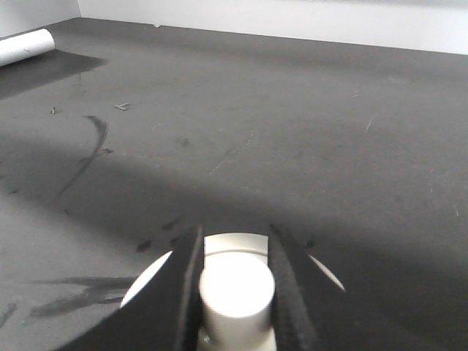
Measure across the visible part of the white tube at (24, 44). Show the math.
Real size ≈ 3.7 cm
Edges: (21, 35), (28, 57)
Apparent size = √((28 − 21)² + (57 − 35)²) = 23 px
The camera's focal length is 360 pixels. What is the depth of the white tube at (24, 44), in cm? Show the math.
Distance from the camera = focal length × real size / apparent size = 360 × 3.7 / 23 = 57.9 cm
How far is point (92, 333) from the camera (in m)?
0.063
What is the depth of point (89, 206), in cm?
29.7
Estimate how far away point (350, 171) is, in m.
0.324
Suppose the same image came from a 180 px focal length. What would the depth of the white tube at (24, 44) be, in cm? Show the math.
Distance from the camera = focal length × real size / apparent size = 180 × 3.7 / 23 = 29.0 cm
